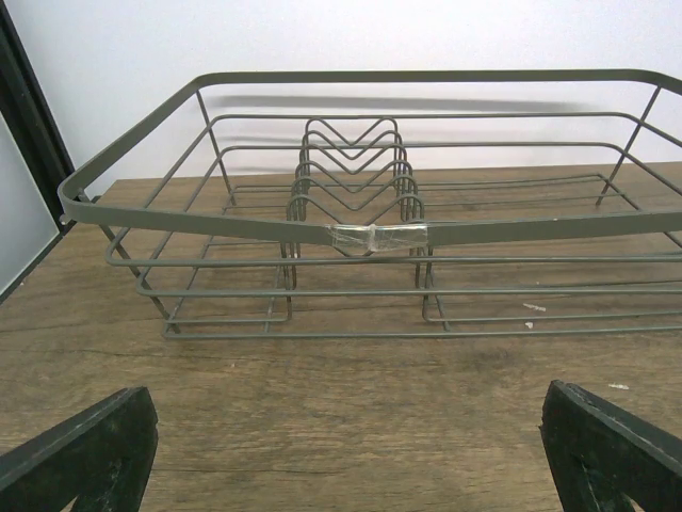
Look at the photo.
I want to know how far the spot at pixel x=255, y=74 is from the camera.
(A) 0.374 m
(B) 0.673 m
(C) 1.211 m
A
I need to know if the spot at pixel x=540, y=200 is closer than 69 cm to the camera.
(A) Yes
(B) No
A
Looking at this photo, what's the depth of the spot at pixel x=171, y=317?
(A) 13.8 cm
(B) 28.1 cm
B
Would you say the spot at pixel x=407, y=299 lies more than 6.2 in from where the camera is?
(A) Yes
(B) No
A
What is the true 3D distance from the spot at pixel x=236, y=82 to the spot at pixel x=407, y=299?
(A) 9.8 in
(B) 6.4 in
A
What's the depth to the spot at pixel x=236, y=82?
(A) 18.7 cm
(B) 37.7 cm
B
